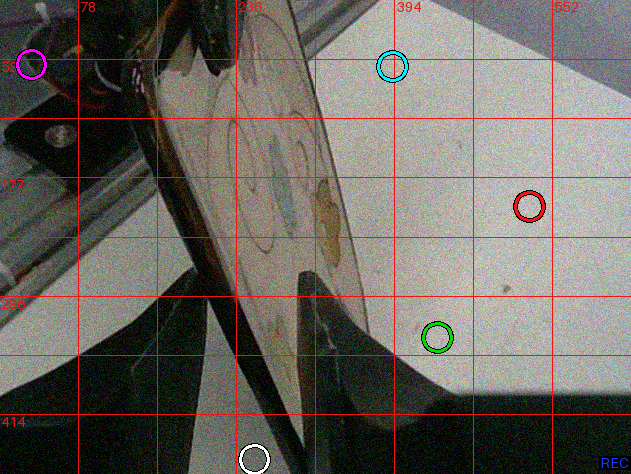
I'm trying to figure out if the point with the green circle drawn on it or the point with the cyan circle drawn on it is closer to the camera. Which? point with the green circle drawn on it
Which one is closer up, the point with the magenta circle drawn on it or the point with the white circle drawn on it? point with the white circle drawn on it
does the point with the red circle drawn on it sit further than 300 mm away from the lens yes
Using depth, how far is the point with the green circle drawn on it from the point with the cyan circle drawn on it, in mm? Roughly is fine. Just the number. 242
